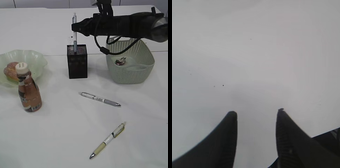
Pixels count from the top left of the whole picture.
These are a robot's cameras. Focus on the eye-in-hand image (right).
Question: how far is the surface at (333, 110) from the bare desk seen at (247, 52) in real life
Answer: 18.1 cm

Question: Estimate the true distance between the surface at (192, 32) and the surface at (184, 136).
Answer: 15.0 cm

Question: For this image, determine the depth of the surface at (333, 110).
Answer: 30.4 cm

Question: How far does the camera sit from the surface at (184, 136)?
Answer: 25.4 cm

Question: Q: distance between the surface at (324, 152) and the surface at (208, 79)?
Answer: 20.5 cm

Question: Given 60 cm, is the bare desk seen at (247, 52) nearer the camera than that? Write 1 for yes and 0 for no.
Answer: 1

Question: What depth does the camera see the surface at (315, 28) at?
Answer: 27.4 cm

